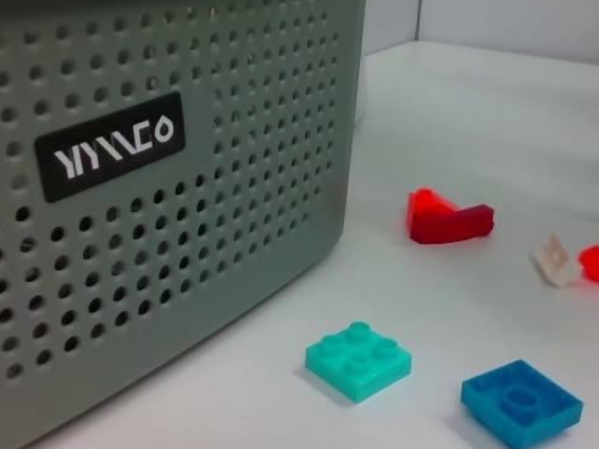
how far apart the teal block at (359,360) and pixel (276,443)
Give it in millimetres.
48 mm
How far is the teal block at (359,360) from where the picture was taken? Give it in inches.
11.7 in
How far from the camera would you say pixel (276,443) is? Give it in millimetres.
271 mm
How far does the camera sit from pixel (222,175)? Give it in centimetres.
29.2 cm
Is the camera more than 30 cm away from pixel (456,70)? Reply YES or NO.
YES
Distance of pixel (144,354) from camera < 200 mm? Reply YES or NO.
NO
